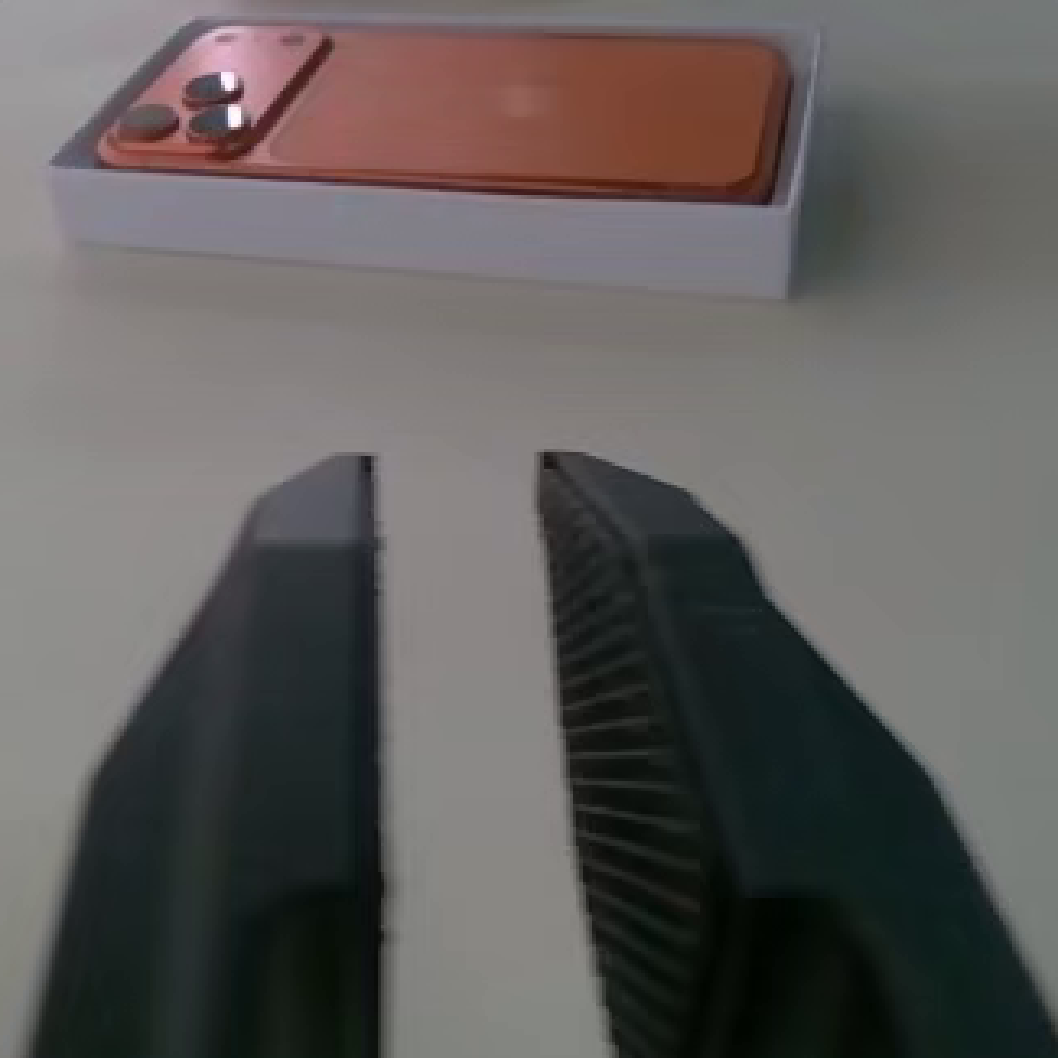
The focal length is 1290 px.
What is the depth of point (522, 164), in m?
0.281
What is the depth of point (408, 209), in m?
0.284
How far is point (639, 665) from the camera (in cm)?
7.1
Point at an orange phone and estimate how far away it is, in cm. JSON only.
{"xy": [613, 141], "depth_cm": 28.3}
